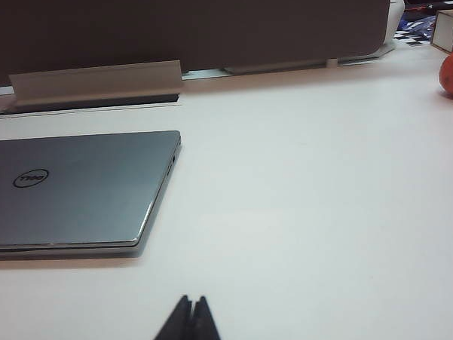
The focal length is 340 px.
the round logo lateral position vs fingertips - left by 23 cm
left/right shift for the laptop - left by 17 cm
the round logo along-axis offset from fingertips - 28 cm
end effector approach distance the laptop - 24 cm
